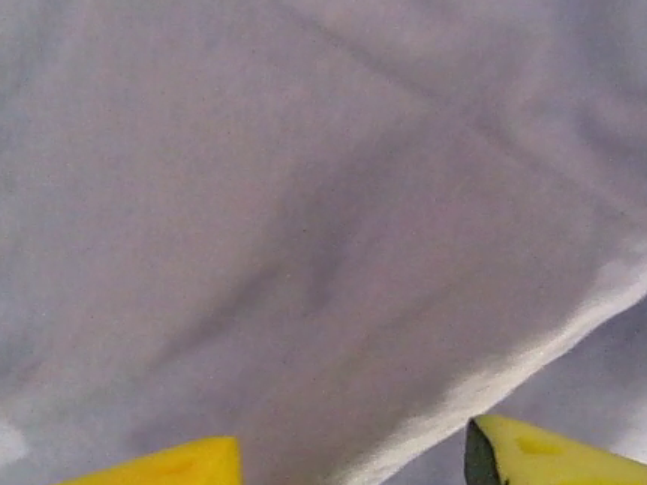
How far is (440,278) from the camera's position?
13.3 centimetres

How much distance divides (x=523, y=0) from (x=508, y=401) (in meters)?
0.089

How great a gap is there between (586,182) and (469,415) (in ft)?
0.188

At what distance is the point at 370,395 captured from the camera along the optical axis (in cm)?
14.1

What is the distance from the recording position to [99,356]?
154mm

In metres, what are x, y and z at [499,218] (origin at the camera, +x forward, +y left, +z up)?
(0.128, -0.039, 0.005)

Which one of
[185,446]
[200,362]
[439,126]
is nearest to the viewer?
[185,446]

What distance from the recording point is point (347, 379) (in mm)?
143

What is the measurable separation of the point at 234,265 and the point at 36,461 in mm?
83

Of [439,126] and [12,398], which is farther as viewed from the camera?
[12,398]

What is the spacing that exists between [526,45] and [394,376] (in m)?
0.079

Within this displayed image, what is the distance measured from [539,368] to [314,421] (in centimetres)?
5.5

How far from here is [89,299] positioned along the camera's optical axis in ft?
0.497

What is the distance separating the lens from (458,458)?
5.59 inches

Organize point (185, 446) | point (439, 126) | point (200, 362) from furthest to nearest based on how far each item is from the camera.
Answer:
1. point (200, 362)
2. point (439, 126)
3. point (185, 446)

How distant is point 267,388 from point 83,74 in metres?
0.087

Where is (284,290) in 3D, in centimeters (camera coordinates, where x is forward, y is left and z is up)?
(14.1, 0.9, -1.1)

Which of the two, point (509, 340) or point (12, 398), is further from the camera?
point (12, 398)

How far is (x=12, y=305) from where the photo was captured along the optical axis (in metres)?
0.156

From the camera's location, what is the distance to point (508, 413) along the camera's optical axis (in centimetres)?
13.8

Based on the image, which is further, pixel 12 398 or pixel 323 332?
pixel 12 398

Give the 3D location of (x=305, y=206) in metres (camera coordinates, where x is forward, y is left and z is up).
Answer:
(0.136, 0.004, 0.008)

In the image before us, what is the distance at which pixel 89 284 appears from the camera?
151mm
